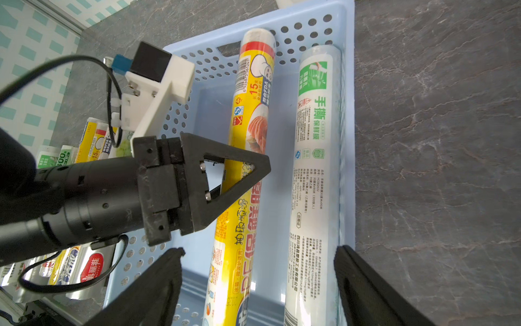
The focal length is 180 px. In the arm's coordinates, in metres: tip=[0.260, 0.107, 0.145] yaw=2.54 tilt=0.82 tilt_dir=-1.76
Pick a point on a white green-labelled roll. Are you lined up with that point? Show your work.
White green-labelled roll: pixel (312, 289)
Where the gripper would land if it went straight down: (295, 239)
Gap right in the picture: about 0.014 m
Gap up in the picture: about -0.036 m
Picture right, in the arm's axes = (cos(yaw), sin(yaw)) = (cos(2.54), sin(2.54)) = (-0.824, 0.566)
Picture up, in the arm's axes = (-sin(yaw), cos(yaw)) = (-0.566, -0.824)
Move = gap right * picture right + gap up * picture up = 0.014 * (-0.824, 0.566) + (-0.036) * (-0.566, -0.824) = (0.009, 0.038) m
New position = tip + move = (0.260, 0.107) + (0.009, 0.038) = (0.269, 0.145) m
Distance to move = sqrt(0.009^2 + 0.038^2) = 0.039 m
Lined up (within 0.02 m)? 0.039 >= 0.02, so no
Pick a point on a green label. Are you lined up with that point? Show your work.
Green label: pixel (313, 72)
Where the gripper would land if it went straight down: (295, 239)
Gap right in the picture: about 0.031 m
Gap up in the picture: about 0.162 m
Picture right, in the arm's axes = (cos(yaw), sin(yaw)) = (cos(2.54), sin(2.54)) = (-0.824, 0.566)
Picture up, in the arm's axes = (-sin(yaw), cos(yaw)) = (-0.566, -0.824)
Move = gap right * picture right + gap up * picture up = 0.031 * (-0.824, 0.566) + 0.162 * (-0.566, -0.824) = (-0.117, -0.116) m
New position = tip + move = (0.260, 0.107) + (-0.117, -0.116) = (0.143, -0.009) m
Distance to move = sqrt((-0.117)^2 + (-0.116)^2) = 0.165 m
Lined up (within 0.02 m)? 0.165 >= 0.02, so no
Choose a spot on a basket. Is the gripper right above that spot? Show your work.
Basket: pixel (315, 22)
Where the gripper would land if it went straight down: (295, 239)
Gap right in the picture: about 0.039 m
Gap up in the picture: about 0.209 m
Picture right, in the arm's axes = (cos(yaw), sin(yaw)) = (cos(2.54), sin(2.54)) = (-0.824, 0.566)
Picture up, in the arm's axes = (-sin(yaw), cos(yaw)) = (-0.566, -0.824)
Move = gap right * picture right + gap up * picture up = 0.039 * (-0.824, 0.566) + 0.209 * (-0.566, -0.824) = (-0.150, -0.150) m
New position = tip + move = (0.260, 0.107) + (-0.150, -0.150) = (0.110, -0.043) m
Distance to move = sqrt((-0.150)^2 + (-0.150)^2) = 0.212 m
Lined up (within 0.02 m)? 0.212 >= 0.02, so no
